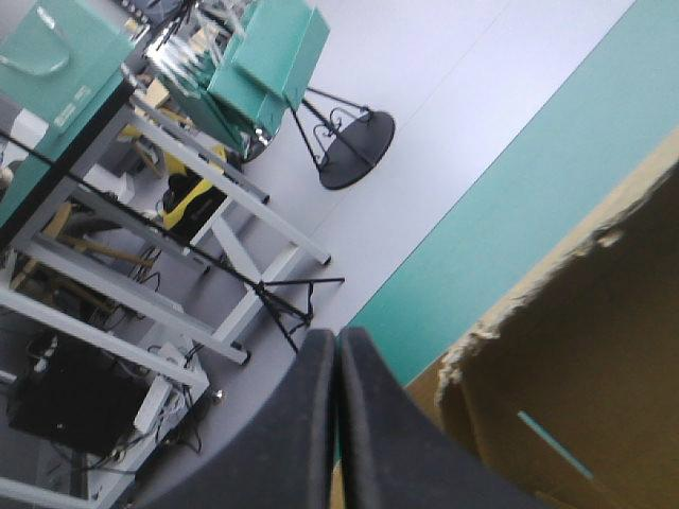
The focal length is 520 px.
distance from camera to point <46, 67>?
approx. 6.3 ft
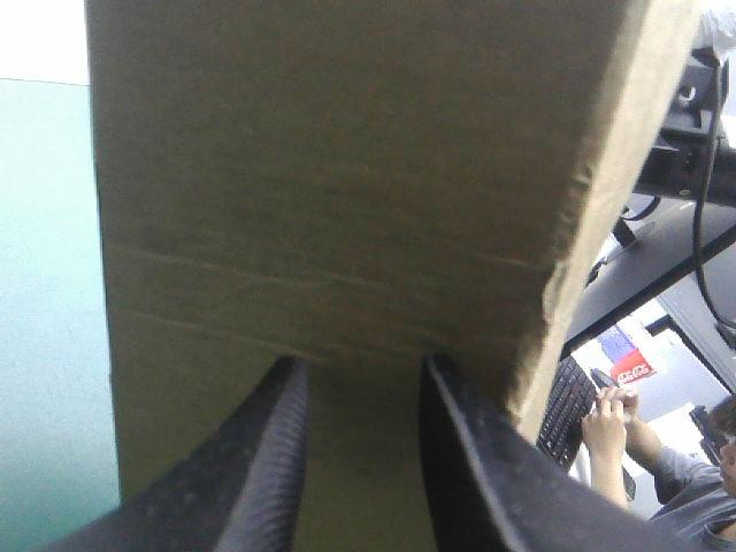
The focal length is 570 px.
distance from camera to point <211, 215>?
approx. 0.4 ft
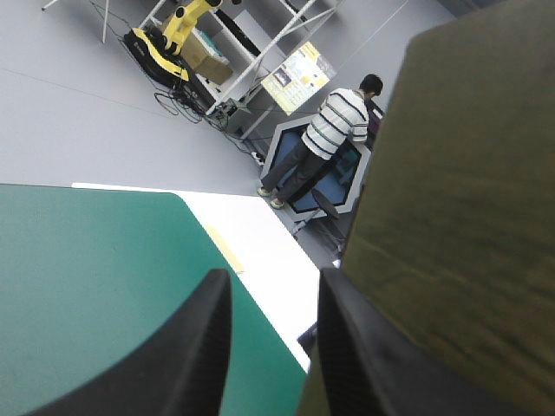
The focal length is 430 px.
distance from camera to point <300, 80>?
approx. 16.5 ft
